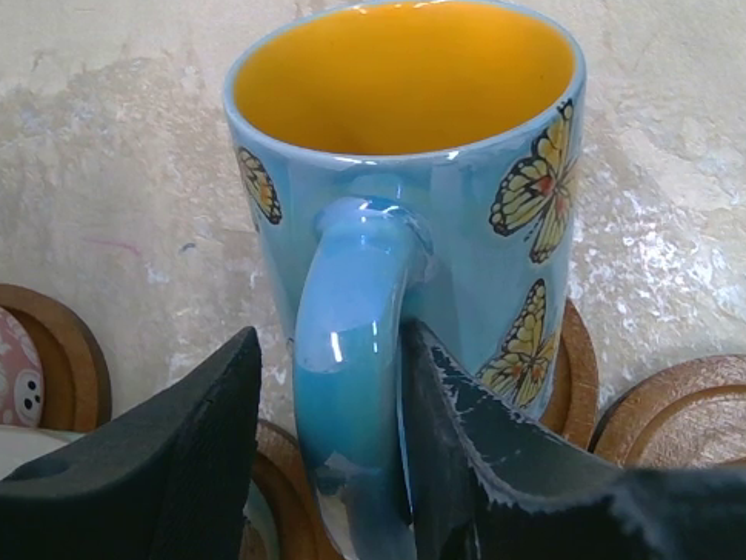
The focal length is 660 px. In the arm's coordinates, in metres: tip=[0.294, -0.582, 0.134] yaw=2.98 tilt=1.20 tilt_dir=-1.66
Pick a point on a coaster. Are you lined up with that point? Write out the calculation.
Coaster: pixel (728, 411)
Going straight down, the gripper lands at: (335, 338)
Gap right in the picture ≈ 0.117 m
Gap up in the picture ≈ -0.007 m
Picture right, in the arm's axes = (cos(yaw), sin(yaw)) = (cos(2.98), sin(2.98)) = (-0.987, 0.161)
Picture up, in the arm's axes = (-sin(yaw), cos(yaw)) = (-0.161, -0.987)
Move = gap right × picture right + gap up × picture up = 0.117 × (-0.987, 0.161) + (-0.007) × (-0.161, -0.987) = (-0.114, 0.026) m
Target = tip + move = (0.294, -0.582) + (-0.114, 0.026) = (0.180, -0.556) m
Distance to move = √((-0.114)² + 0.026²) = 0.117 m
Lined up (within 0.02 m)? 0.117 ≥ 0.02, so no
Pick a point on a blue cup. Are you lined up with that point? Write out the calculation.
Blue cup: pixel (402, 103)
Going straight down, the gripper lands at: (335, 338)
Gap right in the picture ≈ 0.015 m
Gap up in the picture ≈ 0.066 m
Picture right, in the arm's axes = (cos(yaw), sin(yaw)) = (cos(2.98), sin(2.98)) = (-0.987, 0.161)
Picture up, in the arm's axes = (-sin(yaw), cos(yaw)) = (-0.161, -0.987)
Move = gap right × picture right + gap up × picture up = 0.015 × (-0.987, 0.161) + 0.066 × (-0.161, -0.987) = (-0.025, -0.063) m
Target = tip + move = (0.294, -0.582) + (-0.025, -0.063) = (0.269, -0.645) m
Distance to move = √((-0.025)² + (-0.063)²) = 0.068 m
Lined up (within 0.02 m)? 0.068 ≥ 0.02, so no
